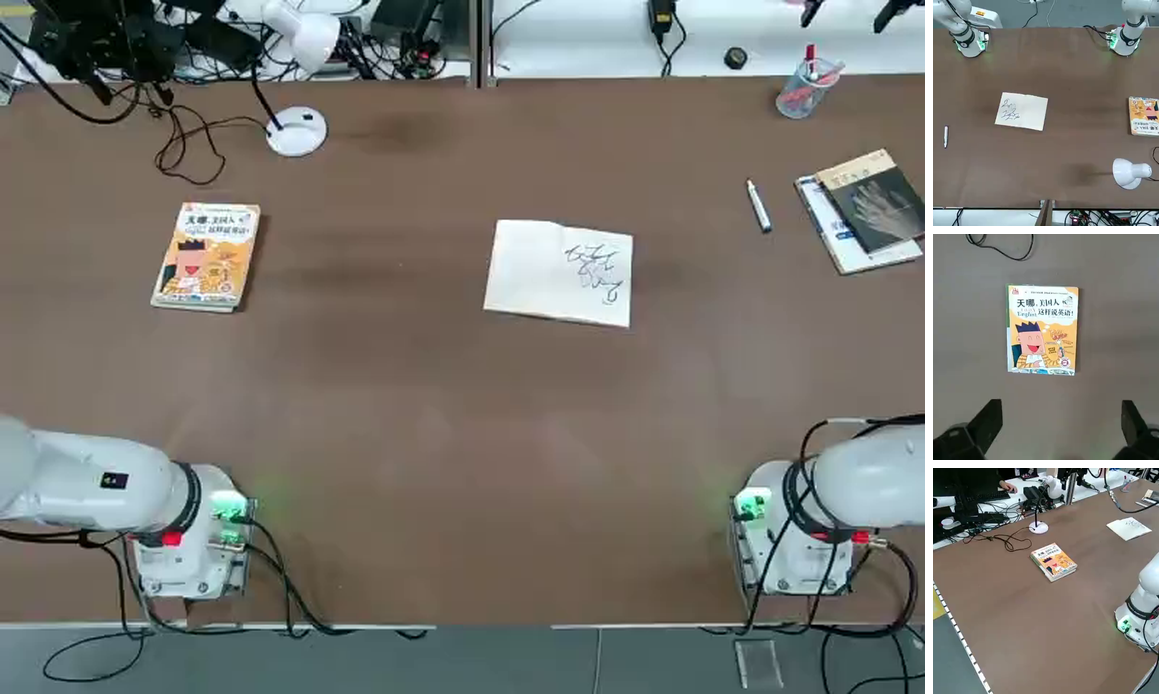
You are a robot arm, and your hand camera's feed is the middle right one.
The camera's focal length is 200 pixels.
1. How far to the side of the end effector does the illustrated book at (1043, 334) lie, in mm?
left 79
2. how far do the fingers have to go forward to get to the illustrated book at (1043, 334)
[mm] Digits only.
383
